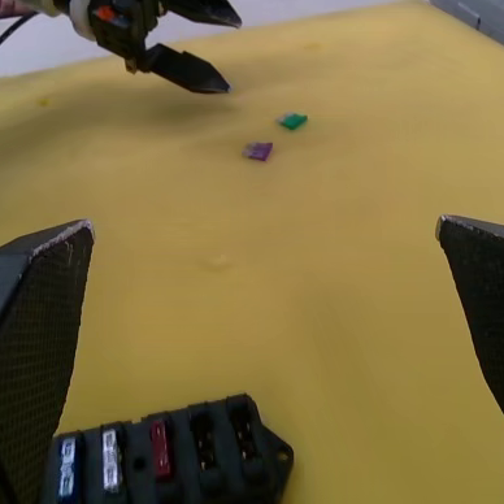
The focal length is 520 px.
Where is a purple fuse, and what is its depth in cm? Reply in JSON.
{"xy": [256, 150], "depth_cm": 37.2}
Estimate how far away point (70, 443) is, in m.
0.19
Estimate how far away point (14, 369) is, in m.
0.07
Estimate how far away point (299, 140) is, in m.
0.38
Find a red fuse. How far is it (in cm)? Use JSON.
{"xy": [159, 426], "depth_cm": 19.3}
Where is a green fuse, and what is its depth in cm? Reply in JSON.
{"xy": [291, 120], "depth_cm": 40.2}
